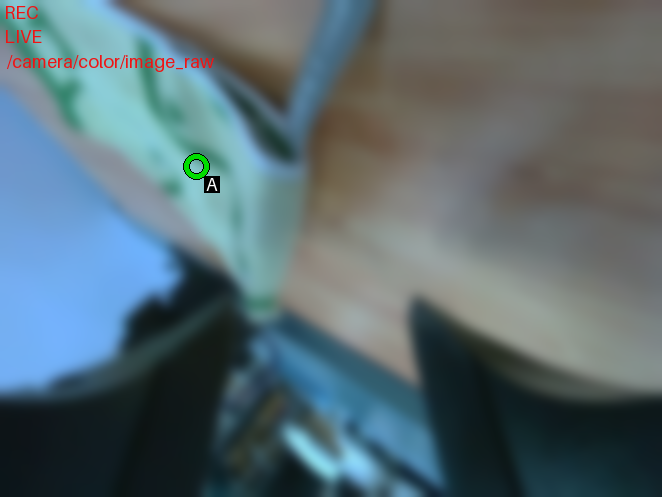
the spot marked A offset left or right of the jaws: Left: 2.6 in.
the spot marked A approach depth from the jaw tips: 3.4 in.
